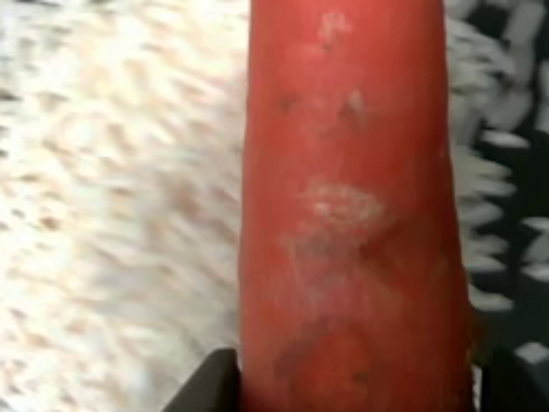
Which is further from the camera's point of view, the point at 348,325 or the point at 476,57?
the point at 476,57

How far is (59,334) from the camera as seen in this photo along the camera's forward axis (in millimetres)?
123

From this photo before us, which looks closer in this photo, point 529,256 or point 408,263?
point 408,263

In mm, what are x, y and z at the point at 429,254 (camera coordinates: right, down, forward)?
(16, 5, 76)

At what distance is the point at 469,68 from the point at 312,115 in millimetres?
40

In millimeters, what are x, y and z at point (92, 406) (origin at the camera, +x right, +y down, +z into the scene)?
(-29, 32, 127)

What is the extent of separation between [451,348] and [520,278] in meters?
0.043

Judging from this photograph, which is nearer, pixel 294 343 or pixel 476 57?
pixel 294 343

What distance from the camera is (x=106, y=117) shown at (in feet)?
0.366

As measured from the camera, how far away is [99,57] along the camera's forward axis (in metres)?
0.109

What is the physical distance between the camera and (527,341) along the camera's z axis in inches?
4.66

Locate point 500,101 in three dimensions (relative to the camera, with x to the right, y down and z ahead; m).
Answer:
(0.034, -0.016, 0.106)

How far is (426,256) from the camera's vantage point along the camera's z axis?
7.6 cm

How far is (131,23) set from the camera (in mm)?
107

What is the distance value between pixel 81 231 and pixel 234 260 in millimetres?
24

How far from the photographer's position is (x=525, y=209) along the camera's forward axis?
111 millimetres

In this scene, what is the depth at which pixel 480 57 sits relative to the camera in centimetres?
10.4

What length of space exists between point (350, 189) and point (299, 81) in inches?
0.49

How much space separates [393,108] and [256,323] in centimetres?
2.8

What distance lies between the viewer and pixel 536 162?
0.356ft

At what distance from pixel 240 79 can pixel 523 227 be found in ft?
0.163
